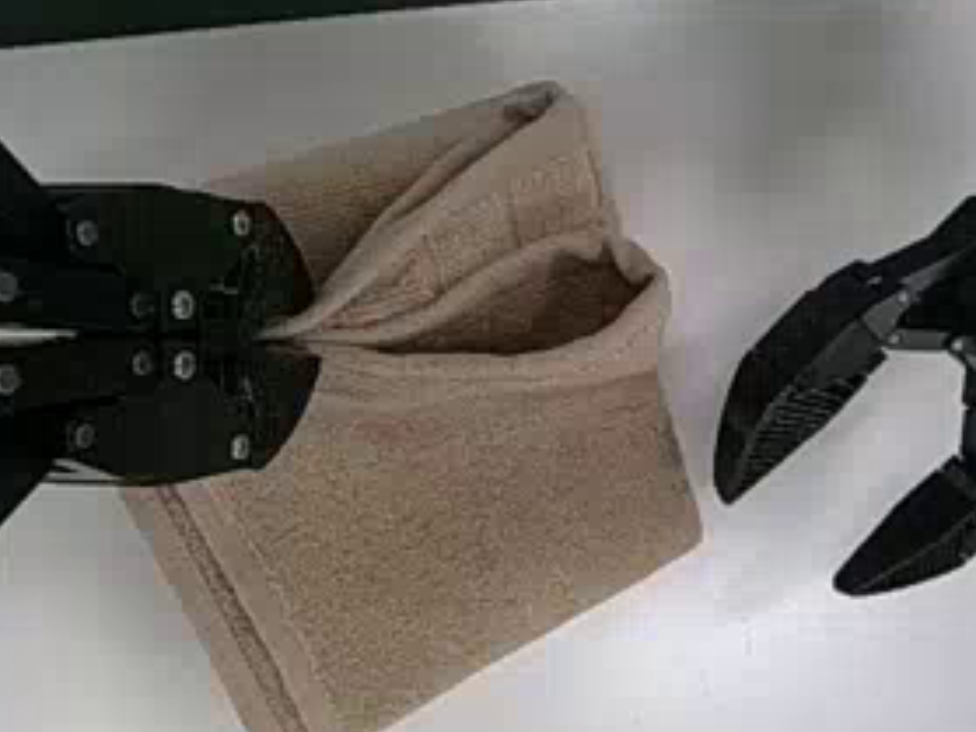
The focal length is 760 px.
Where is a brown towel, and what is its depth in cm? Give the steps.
Pixel: (470, 499)
Edges: (282, 166), (526, 644)
Span in pixels = √((526 - 282)² + (644 - 166)²) = 537 px
Physical span ≈ 19.2 cm
Distance from the camera = focal length · physical span / span in pixels = 760 · 19.2 / 537 = 27.2 cm
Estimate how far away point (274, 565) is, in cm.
24.3
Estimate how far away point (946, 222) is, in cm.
29.0
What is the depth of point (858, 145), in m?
0.37
